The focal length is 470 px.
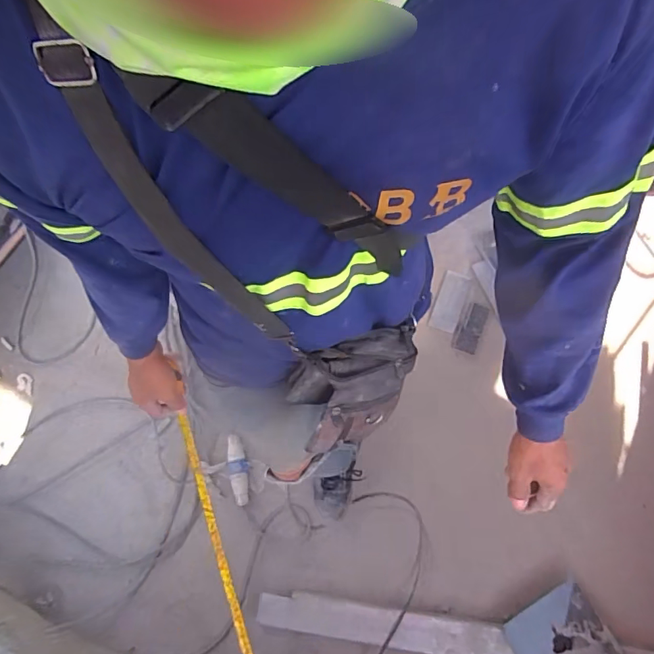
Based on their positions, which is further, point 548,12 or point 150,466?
point 150,466

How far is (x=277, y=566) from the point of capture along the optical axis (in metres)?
1.26

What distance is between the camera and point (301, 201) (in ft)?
0.94

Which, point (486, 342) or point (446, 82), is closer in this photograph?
point (446, 82)

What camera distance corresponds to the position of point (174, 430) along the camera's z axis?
55.91 inches

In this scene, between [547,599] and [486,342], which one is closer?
[547,599]

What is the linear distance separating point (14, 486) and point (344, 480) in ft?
3.23

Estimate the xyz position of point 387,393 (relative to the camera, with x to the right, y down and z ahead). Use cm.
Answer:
(8.1, 8.9, 62.4)

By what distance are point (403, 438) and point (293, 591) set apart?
1.674 ft

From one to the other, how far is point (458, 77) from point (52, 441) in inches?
62.07

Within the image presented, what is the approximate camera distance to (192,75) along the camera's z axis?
0.576ft

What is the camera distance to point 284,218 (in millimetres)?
300

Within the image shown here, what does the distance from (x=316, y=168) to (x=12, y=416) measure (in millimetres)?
1578

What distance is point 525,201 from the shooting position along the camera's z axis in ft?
1.26

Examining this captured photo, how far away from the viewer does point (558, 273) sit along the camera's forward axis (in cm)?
45.1

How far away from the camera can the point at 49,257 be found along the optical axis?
160.4 cm

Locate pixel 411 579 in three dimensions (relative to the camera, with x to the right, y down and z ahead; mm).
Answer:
(226, 675, 1248)

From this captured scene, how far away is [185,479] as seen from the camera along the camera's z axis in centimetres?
137.2

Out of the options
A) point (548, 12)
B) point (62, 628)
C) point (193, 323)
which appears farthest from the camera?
point (62, 628)

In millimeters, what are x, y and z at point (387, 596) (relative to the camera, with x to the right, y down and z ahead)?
(157, 704, 1222)

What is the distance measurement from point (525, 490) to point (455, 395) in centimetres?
84.6

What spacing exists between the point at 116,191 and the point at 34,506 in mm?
1460

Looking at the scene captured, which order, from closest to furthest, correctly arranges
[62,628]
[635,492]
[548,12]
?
[548,12], [62,628], [635,492]
